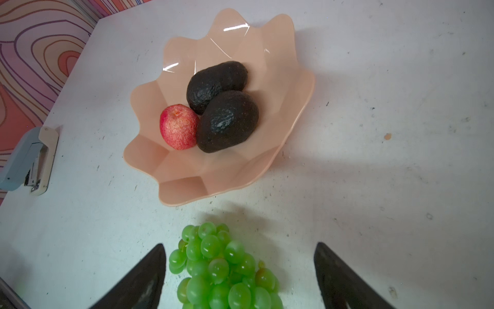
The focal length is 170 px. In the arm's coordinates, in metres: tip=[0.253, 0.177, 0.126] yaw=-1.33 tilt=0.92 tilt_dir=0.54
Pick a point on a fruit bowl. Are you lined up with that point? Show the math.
Fruit bowl: at (193, 175)
Where the gripper would land if it went straight down: (273, 241)
Error right in the image ≈ -0.095 m
Error up in the image ≈ 0.074 m
Image right, in the arm's axes = (cos(yaw), sin(yaw)) = (cos(-1.33), sin(-1.33)) = (0.238, -0.971)
Image up, in the arm's axes = (-sin(yaw), cos(yaw)) = (0.971, 0.238)
Move = error right × image right + error up × image up = -0.095 × (0.238, -0.971) + 0.074 × (0.971, 0.238) = (0.049, 0.110) m
Goal = tip + move = (0.253, 0.177) + (0.049, 0.110) = (0.302, 0.287) m
Length of the move = √(0.049² + 0.110²) = 0.120 m
Lined up (within 0.02 m)? 0.120 ≥ 0.02, so no
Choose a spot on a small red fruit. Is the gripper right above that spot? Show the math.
Small red fruit: at (179, 119)
Where the gripper would land if it went straight down: (273, 241)
Error right in the image ≈ -0.100 m
Error up in the image ≈ 0.137 m
Image right, in the arm's axes = (cos(yaw), sin(yaw)) = (cos(-1.33), sin(-1.33)) = (0.238, -0.971)
Image up, in the arm's axes = (-sin(yaw), cos(yaw)) = (0.971, 0.238)
Move = error right × image right + error up × image up = -0.100 × (0.238, -0.971) + 0.137 × (0.971, 0.238) = (0.109, 0.130) m
Goal = tip + move = (0.253, 0.177) + (0.109, 0.130) = (0.362, 0.307) m
Length of the move = √(0.109² + 0.130²) = 0.170 m
Lined up (within 0.02 m)? 0.170 ≥ 0.02, so no
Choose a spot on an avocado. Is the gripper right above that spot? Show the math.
Avocado: at (225, 76)
Where the gripper would land if it went straight down: (273, 241)
Error right in the image ≈ -0.038 m
Error up in the image ≈ 0.189 m
Image right, in the arm's axes = (cos(yaw), sin(yaw)) = (cos(-1.33), sin(-1.33)) = (0.238, -0.971)
Image up, in the arm's axes = (-sin(yaw), cos(yaw)) = (0.971, 0.238)
Move = error right × image right + error up × image up = -0.038 × (0.238, -0.971) + 0.189 × (0.971, 0.238) = (0.174, 0.082) m
Goal = tip + move = (0.253, 0.177) + (0.174, 0.082) = (0.427, 0.259) m
Length of the move = √(0.174² + 0.082²) = 0.192 m
Lined up (within 0.02 m)? 0.192 ≥ 0.02, so no
